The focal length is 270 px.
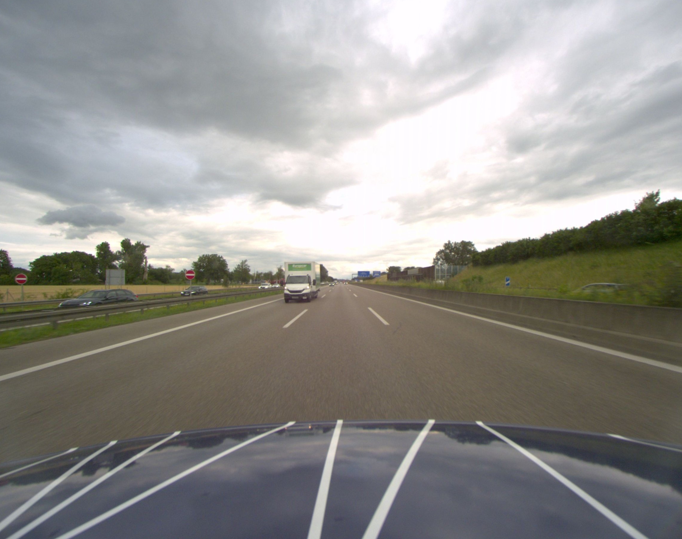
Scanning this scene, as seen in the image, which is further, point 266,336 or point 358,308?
point 358,308

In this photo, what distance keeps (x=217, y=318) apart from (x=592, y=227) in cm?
5829

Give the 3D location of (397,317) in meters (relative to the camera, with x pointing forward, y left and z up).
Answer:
(11.94, -2.51, -2.14)

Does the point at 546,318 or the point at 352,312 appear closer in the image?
the point at 546,318

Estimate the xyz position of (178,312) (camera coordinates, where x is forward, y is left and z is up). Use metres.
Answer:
(15.08, 9.15, -2.44)

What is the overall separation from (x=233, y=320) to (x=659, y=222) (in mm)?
52929

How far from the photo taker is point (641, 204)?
3988 cm

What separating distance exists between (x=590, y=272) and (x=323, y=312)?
43378 mm

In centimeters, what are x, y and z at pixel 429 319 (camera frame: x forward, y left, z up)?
(1089, -359, -207)

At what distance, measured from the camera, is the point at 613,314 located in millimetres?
5859

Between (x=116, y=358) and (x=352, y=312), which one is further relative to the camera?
(x=352, y=312)

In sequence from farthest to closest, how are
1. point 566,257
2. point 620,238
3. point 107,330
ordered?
point 566,257 > point 620,238 > point 107,330

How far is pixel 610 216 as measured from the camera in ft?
140

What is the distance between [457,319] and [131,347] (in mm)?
11065

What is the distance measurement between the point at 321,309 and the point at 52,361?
36.7 ft

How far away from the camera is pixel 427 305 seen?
54.8ft

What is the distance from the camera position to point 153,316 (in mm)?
13618

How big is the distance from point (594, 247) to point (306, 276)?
50.5m

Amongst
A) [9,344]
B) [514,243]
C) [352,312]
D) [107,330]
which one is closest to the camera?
[9,344]

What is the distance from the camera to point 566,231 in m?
51.7

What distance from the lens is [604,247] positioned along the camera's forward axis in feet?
143

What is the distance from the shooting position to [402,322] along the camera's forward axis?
10279 millimetres

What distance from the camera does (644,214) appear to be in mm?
37189
